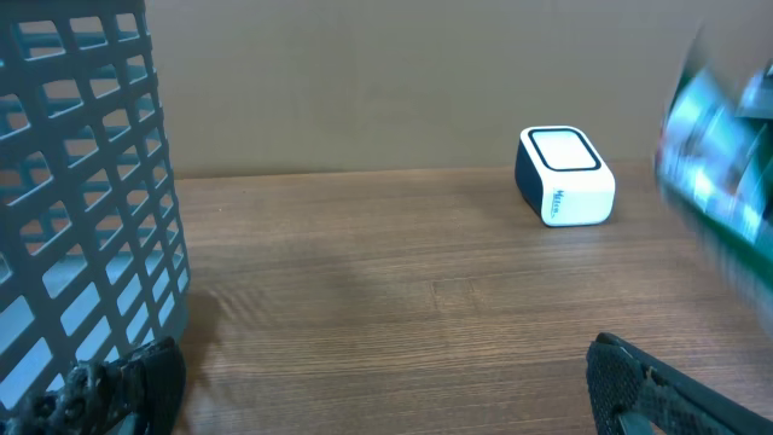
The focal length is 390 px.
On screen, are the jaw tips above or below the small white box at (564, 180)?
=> Below
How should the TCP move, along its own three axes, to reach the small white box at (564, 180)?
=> 20.1 cm to the right; 8.7 cm down; 35.3 cm forward
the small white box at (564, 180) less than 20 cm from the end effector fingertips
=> Nope
